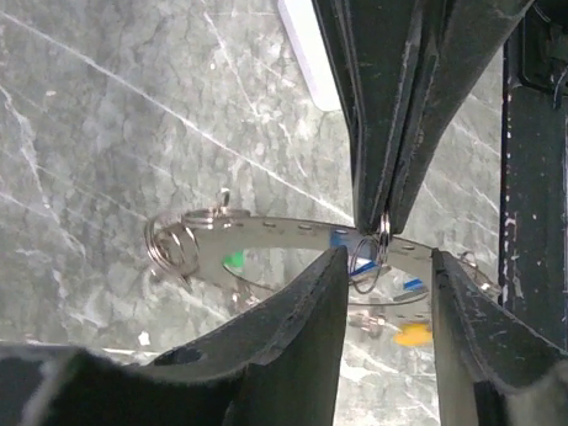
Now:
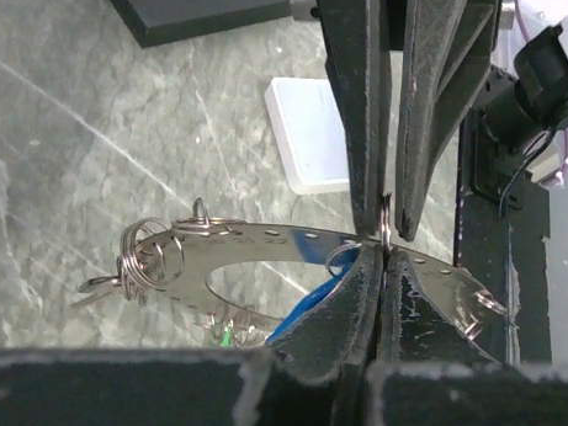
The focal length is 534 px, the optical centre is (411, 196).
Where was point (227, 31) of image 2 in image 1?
out of view
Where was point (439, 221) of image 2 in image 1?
[484, 120]
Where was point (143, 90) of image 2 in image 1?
[149, 20]
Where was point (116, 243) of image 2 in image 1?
[145, 184]
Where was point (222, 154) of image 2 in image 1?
[240, 78]
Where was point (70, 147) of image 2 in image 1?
[86, 92]
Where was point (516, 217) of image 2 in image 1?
out of view
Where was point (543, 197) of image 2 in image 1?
out of view
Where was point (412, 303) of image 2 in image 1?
on the gripper
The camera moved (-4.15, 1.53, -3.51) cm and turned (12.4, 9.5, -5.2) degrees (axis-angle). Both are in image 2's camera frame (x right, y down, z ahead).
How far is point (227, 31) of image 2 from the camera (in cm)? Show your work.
Same point in image 1: out of view, so can't triangulate
Depth ≈ 48.3 cm
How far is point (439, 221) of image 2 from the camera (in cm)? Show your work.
Same point in image 1: (484, 120)
Lens distortion: small
Without the rotation = (484, 120) rotated by (-12.4, -9.5, 5.2) degrees = (396, 239)
Shift in x = 396 - 439 = -43 px
Pixels from centre = 396 - 411 = -15 px
Depth = (focal length * move right - pixels from centre * move ahead) / shift = (534 * (-4.15) - (-15) * (-3.51)) / (-43) = (-2216.1 - 52.65) / (-43) = -2268.75 / (-43) = 52.8 cm
